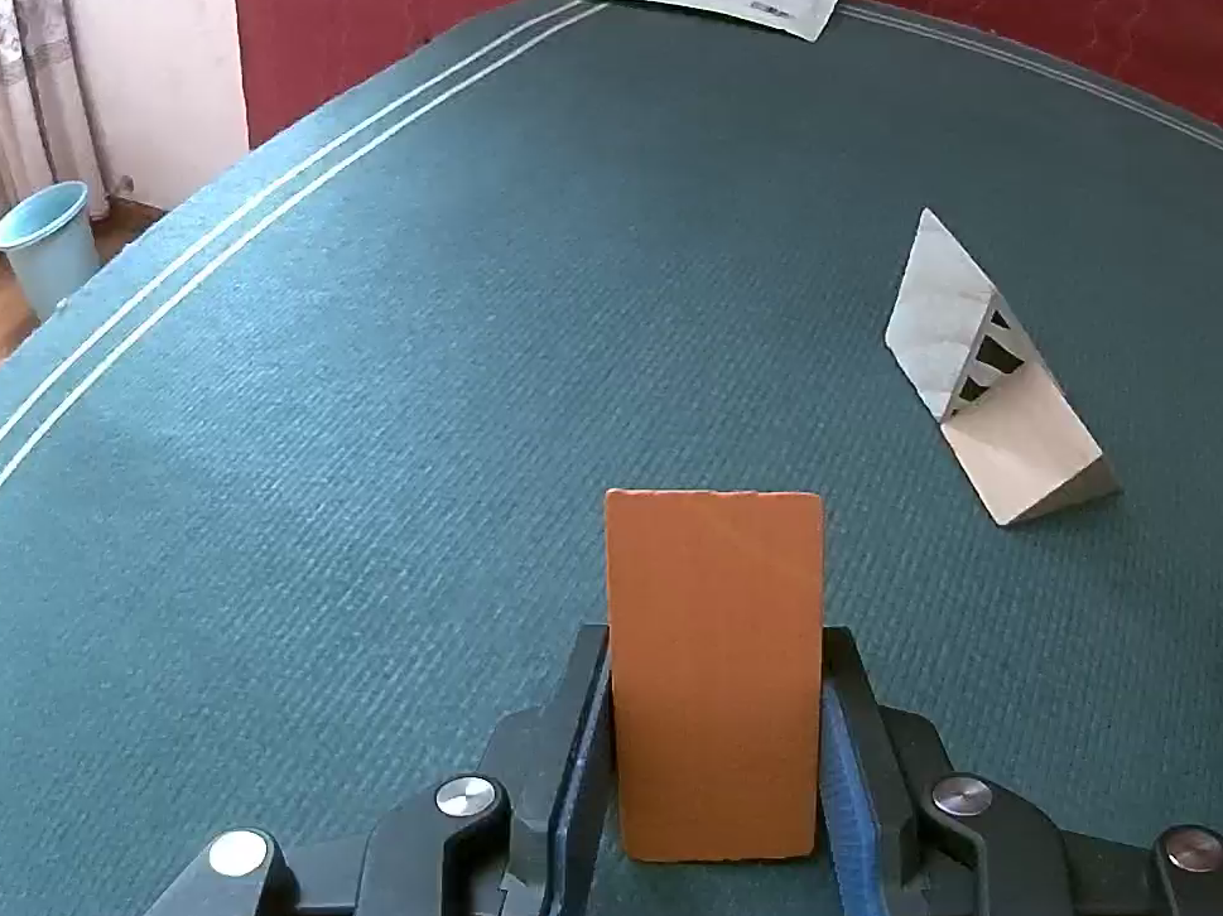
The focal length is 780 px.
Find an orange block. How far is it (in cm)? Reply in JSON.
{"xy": [714, 582], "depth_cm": 10.5}
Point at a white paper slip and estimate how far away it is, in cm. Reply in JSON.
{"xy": [791, 0], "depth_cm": 35.9}
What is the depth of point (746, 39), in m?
0.332
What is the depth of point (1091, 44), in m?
0.398
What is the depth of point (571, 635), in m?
0.135
